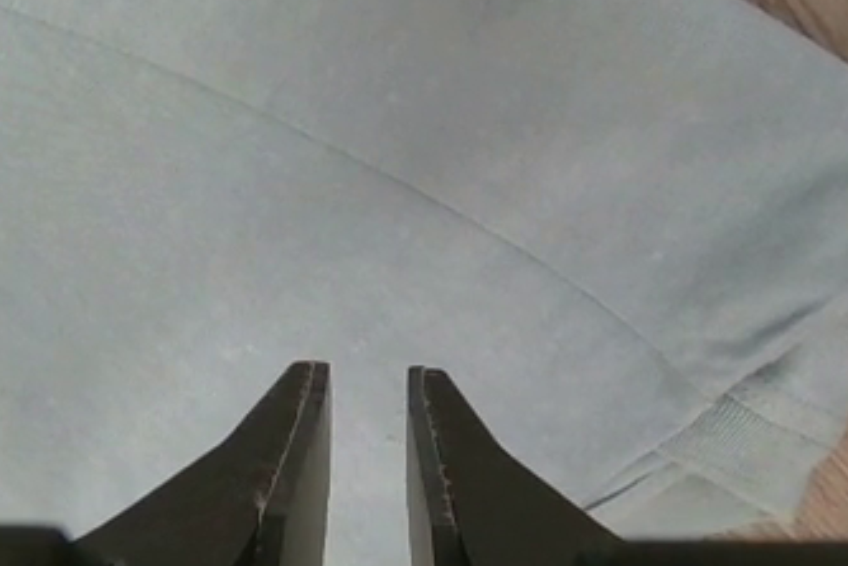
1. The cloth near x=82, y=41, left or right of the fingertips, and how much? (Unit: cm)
5.6 cm left
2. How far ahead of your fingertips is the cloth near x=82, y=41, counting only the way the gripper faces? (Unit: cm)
7.5 cm
